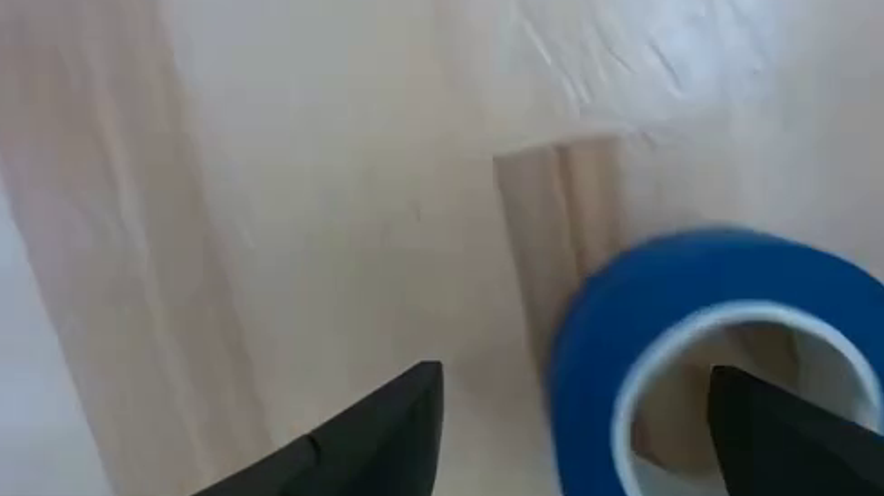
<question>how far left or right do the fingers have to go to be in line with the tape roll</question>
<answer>1.6 cm to the right</answer>
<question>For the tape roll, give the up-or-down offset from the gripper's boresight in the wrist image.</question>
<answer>2.6 cm up</answer>
